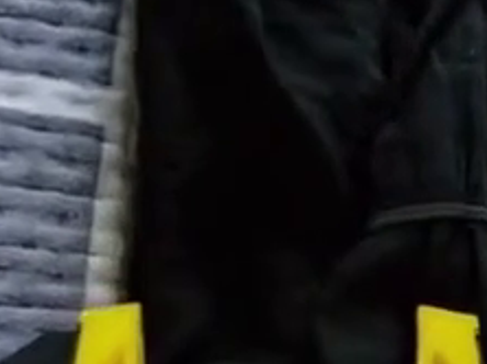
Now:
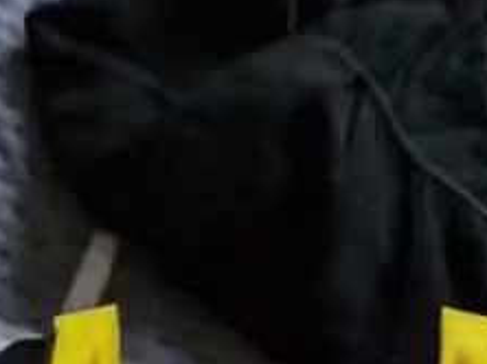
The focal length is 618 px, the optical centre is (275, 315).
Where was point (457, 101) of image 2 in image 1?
out of view
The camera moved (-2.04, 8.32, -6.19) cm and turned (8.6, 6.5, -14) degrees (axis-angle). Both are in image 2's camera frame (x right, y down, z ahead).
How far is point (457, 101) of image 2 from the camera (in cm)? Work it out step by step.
Same point in image 1: out of view, so can't triangulate
Depth ≈ 26.8 cm
